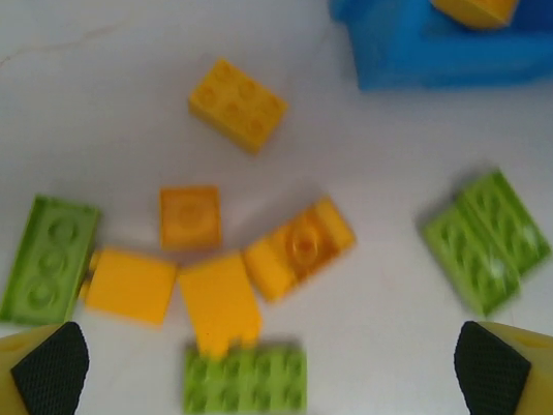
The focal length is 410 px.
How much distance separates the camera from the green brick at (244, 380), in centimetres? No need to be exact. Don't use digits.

Twenty-one centimetres.

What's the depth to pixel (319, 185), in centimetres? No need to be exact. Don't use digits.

Twenty-four centimetres.

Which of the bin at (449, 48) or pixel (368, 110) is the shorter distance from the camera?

The bin at (449, 48).

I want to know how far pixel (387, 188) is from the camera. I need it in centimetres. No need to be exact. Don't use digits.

Twenty-five centimetres.

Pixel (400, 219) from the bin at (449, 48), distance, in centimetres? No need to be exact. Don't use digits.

Ten centimetres.

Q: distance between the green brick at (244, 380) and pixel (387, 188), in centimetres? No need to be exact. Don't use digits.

Fourteen centimetres.

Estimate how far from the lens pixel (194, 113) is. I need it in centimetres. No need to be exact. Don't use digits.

Twenty-three centimetres.

